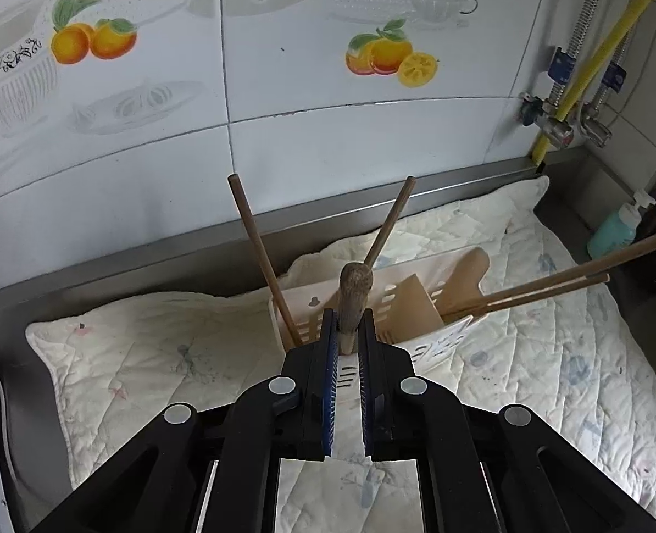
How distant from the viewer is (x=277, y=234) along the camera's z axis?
0.339 metres

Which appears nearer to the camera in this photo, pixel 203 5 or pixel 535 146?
pixel 203 5

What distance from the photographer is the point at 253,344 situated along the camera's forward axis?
371mm

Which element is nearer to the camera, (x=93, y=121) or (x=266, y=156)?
(x=93, y=121)

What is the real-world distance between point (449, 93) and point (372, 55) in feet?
0.364

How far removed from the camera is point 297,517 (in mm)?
262

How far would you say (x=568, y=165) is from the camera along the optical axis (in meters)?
0.486

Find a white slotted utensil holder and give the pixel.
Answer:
(434, 345)

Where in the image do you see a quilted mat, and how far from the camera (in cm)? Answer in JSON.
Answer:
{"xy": [539, 362], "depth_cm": 36.7}

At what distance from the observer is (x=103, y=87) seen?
0.176 metres

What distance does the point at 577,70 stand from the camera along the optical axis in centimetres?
32.2

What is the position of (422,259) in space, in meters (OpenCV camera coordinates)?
(0.080, -0.005, 0.280)

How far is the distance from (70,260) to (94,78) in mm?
195

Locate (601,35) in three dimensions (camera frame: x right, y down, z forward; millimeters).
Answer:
(406, -333, 286)

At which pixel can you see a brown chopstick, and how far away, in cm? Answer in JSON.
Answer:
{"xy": [387, 224], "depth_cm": 23.8}

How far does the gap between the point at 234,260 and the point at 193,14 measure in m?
0.235

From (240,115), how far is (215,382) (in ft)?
0.881

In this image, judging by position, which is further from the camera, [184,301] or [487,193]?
[487,193]

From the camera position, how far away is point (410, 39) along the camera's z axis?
241 millimetres

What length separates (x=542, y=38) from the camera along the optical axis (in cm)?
27.4

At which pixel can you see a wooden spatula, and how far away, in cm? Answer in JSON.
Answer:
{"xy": [538, 287], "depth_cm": 24.2}
